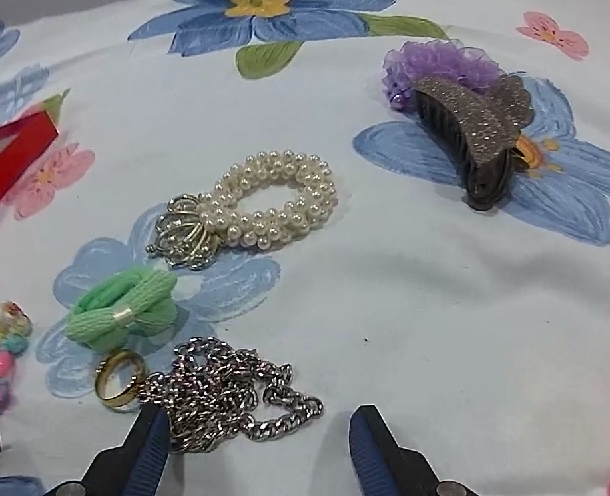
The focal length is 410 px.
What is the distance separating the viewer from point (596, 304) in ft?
0.440

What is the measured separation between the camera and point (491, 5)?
0.351 metres

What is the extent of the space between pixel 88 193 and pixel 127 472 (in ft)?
0.634

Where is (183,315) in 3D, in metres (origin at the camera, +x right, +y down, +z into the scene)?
(-0.047, 0.026, 0.154)

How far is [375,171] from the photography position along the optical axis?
0.195 metres

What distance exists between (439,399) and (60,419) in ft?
0.453

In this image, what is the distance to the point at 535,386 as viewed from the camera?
0.117m

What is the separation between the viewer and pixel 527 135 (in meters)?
0.218

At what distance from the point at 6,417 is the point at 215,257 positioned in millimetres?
115

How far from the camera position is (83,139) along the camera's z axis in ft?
0.901

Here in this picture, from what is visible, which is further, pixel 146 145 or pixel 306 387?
pixel 146 145

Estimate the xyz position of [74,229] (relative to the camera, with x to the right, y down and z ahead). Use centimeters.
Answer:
(-12.7, -1.4, 20.3)

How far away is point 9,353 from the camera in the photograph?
144mm

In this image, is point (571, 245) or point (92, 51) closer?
point (571, 245)

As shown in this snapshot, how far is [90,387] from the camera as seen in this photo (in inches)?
5.39

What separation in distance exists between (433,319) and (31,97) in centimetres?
47.7

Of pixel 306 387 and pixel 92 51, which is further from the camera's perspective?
pixel 92 51
